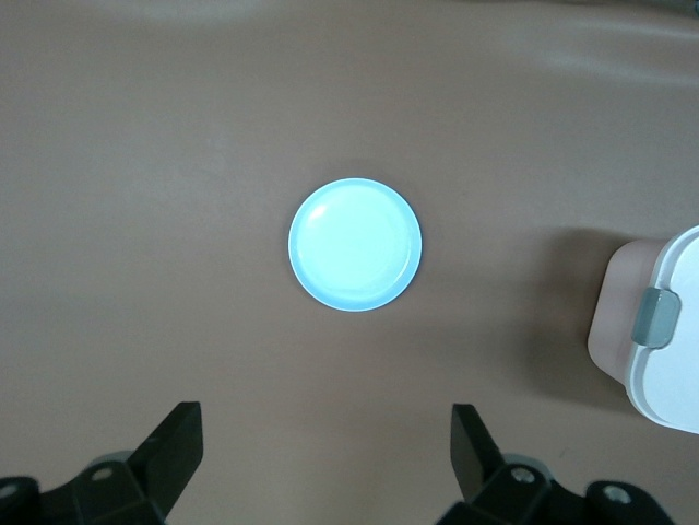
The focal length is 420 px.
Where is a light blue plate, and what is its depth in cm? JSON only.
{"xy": [355, 241], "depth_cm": 60.4}
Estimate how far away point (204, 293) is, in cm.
61.7
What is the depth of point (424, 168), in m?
0.600
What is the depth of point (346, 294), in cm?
61.2
